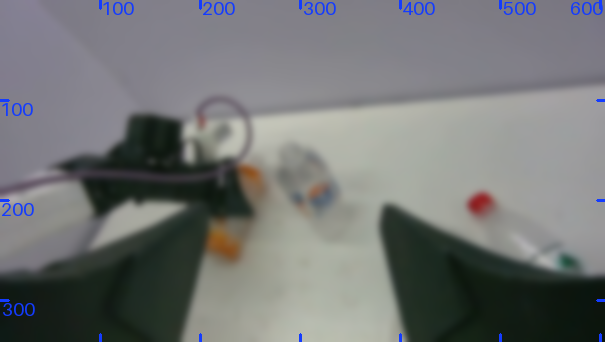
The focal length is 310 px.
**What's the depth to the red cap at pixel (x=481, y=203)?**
The depth is 41.7cm.

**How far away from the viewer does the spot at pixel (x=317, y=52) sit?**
Around 58.4cm.

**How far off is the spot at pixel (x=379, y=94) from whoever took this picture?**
Roughly 63.5cm from the viewpoint.

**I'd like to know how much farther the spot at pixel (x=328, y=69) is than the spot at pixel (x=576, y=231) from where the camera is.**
The spot at pixel (x=328, y=69) is farther by 21.8cm.

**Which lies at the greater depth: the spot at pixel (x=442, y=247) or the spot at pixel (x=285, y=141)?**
Farther: the spot at pixel (x=285, y=141)

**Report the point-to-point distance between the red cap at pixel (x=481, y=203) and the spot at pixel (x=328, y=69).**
About 36.6cm.

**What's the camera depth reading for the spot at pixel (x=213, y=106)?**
Looks like 77.9cm.

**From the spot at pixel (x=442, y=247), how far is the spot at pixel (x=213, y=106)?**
Best guess: 76.0cm.

